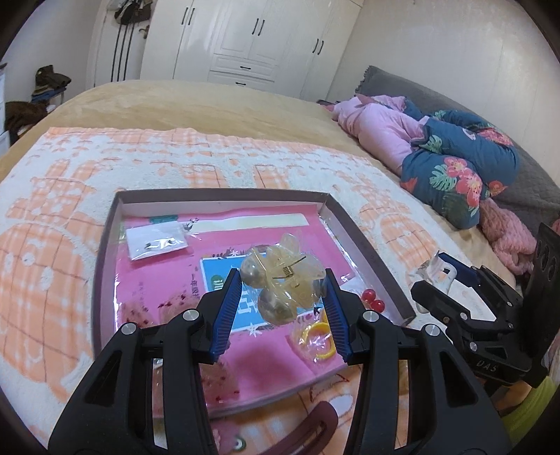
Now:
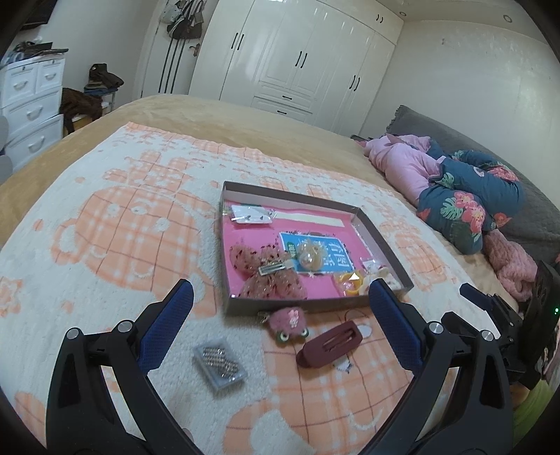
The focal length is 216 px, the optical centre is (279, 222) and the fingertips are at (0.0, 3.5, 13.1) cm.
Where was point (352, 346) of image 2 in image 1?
[324, 442]
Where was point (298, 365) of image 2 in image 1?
out of view
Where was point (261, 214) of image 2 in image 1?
[169, 236]
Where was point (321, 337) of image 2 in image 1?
[275, 449]
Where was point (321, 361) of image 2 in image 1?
out of view
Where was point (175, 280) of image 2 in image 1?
[64, 365]
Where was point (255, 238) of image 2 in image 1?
[161, 280]
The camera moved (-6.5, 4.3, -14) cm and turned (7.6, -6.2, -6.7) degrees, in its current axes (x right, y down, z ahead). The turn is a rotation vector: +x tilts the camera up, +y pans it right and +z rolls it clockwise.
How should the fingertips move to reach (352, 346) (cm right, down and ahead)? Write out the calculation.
In image 1: (324, 442)
Lens distortion: too large to triangulate
Depth by eye: about 20.4 cm
Right of the camera: about 8.2 cm
Down from the camera: about 13.9 cm
Offset = (right, down, depth) - fingertips = (8.2, 13.9, 20.4) - (0.0, 3.5, 13.1) = (8.2, 10.4, 7.3) cm
Between the fingers? no
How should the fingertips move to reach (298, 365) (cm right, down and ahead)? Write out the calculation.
In image 1: out of view, so can't triangulate
Depth by eye: about 18.4 cm
Right of the camera: about 1.9 cm
Down from the camera: about 14.5 cm
Offset = (right, down, depth) - fingertips = (1.9, 14.5, 18.4) - (0.0, 3.5, 13.1) = (1.9, 11.0, 5.3) cm
Between the fingers? no
